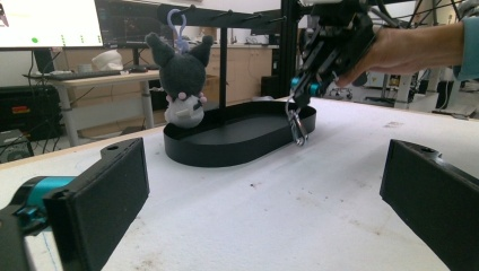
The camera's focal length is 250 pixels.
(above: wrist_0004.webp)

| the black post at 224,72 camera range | 0.43 m. |
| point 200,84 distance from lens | 0.35 m. |
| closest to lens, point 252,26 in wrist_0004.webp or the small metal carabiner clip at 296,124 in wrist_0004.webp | The small metal carabiner clip at 296,124 in wrist_0004.webp. |
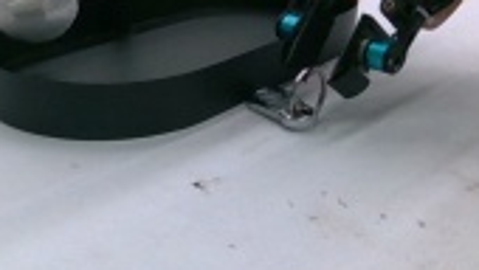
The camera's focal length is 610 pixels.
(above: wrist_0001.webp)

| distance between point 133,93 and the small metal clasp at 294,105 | 0.09 m. |
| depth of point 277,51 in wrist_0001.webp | 0.36 m. |
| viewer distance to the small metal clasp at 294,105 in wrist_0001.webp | 0.33 m. |
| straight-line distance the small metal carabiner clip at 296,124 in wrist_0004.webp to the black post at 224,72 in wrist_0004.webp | 0.18 m. |
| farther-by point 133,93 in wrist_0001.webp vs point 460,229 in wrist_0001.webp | 0.04 m. |
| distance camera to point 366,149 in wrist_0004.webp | 0.35 m. |
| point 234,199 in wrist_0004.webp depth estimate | 0.24 m. |
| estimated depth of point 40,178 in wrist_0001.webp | 0.26 m. |
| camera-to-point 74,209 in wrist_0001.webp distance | 0.24 m. |
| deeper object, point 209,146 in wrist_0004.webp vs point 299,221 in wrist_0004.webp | Point 209,146 in wrist_0004.webp. |
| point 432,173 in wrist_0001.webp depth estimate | 0.29 m. |
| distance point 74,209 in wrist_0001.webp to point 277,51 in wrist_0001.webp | 0.16 m. |
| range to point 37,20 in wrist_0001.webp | 0.33 m. |
